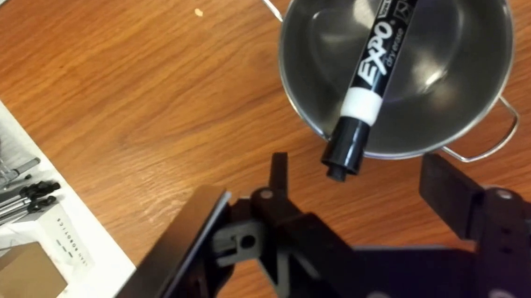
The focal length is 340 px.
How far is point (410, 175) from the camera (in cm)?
24.1
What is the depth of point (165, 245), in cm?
9.4
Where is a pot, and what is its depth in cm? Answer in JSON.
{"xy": [467, 60], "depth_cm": 18.5}
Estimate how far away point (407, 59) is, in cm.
21.0
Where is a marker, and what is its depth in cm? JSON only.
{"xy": [378, 56], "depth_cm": 16.0}
